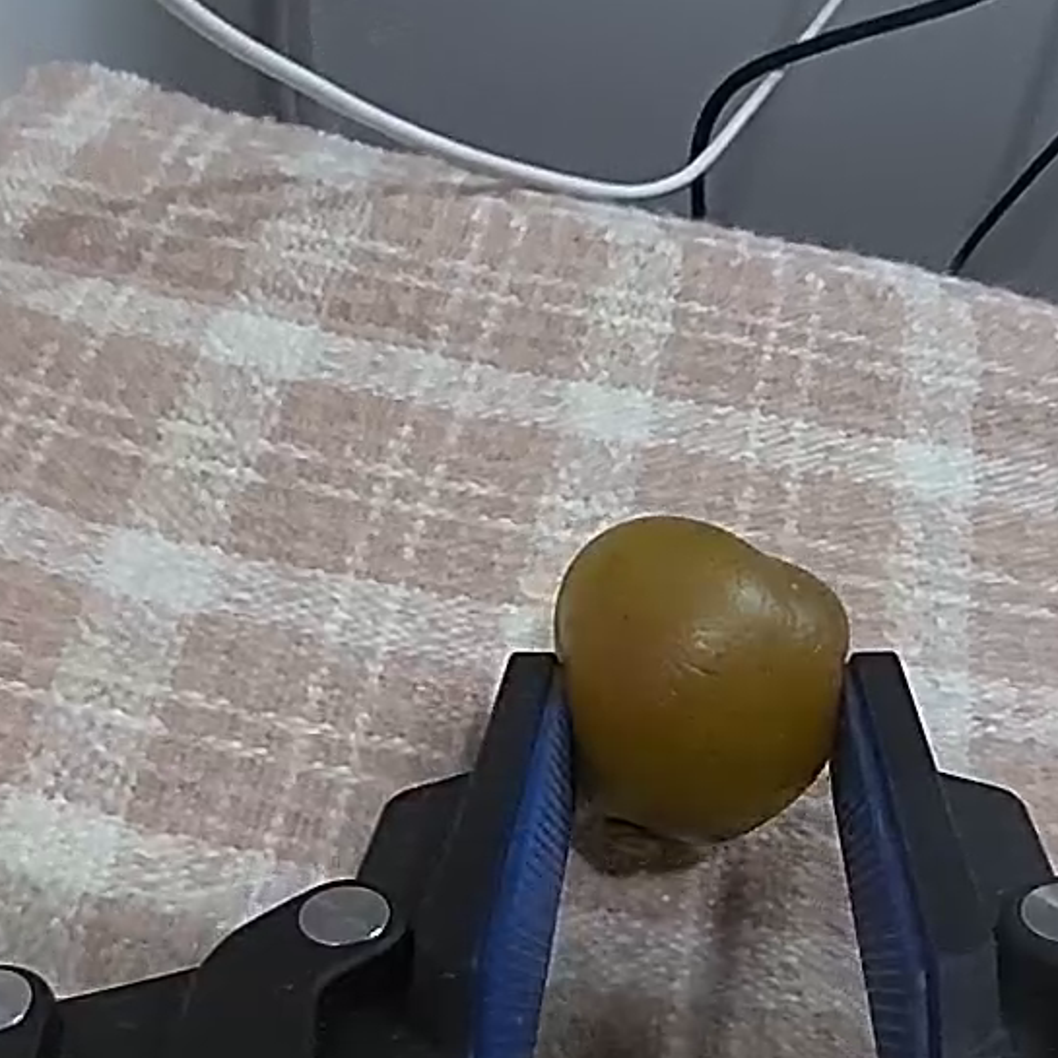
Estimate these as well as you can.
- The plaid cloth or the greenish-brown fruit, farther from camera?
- the plaid cloth
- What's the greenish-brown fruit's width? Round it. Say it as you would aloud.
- three centimetres
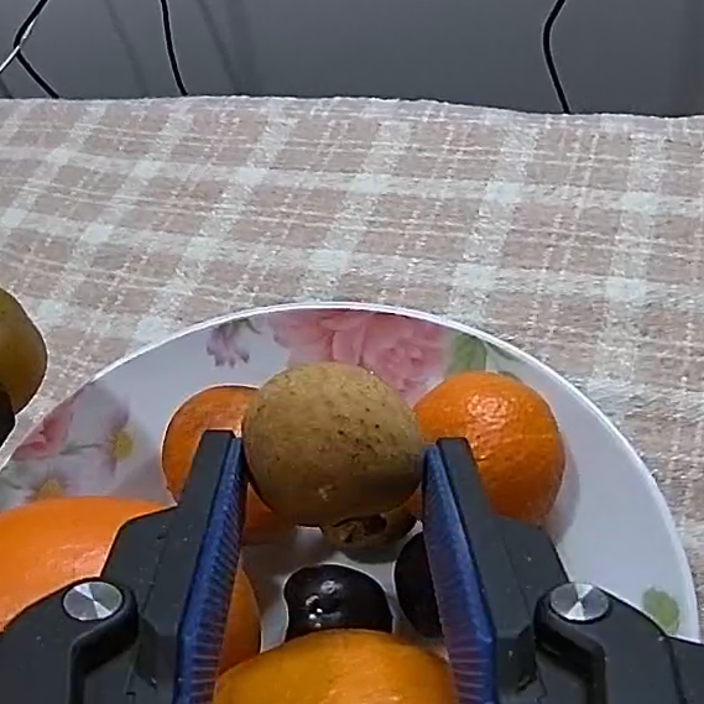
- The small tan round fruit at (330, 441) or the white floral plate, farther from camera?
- the white floral plate
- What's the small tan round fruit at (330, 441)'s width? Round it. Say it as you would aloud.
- three centimetres
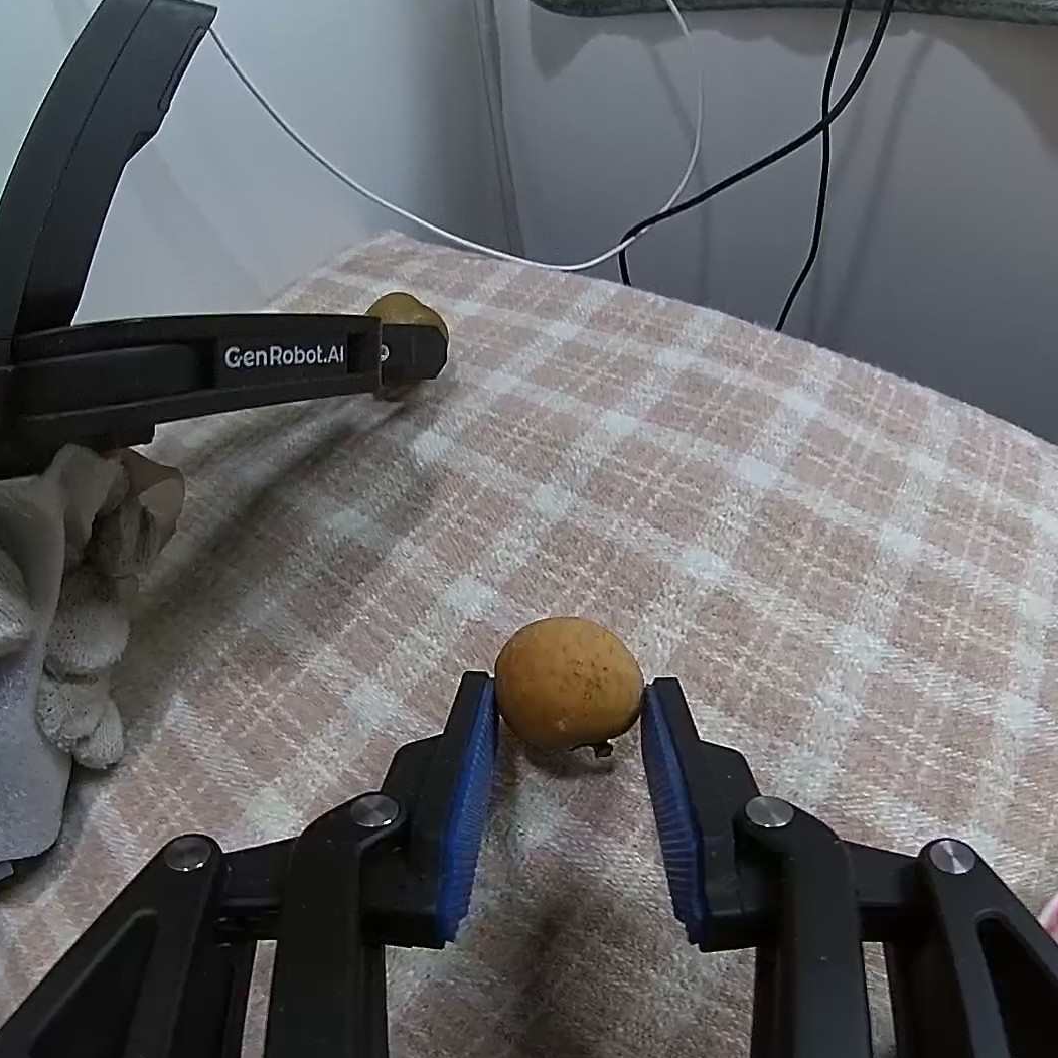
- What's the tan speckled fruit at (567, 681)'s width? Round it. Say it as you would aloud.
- three centimetres
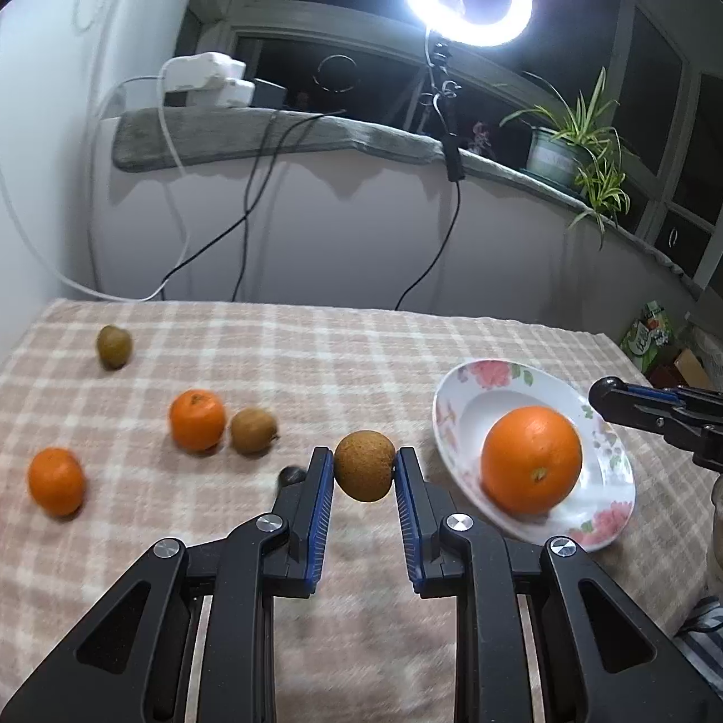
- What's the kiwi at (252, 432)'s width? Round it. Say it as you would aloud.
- three centimetres
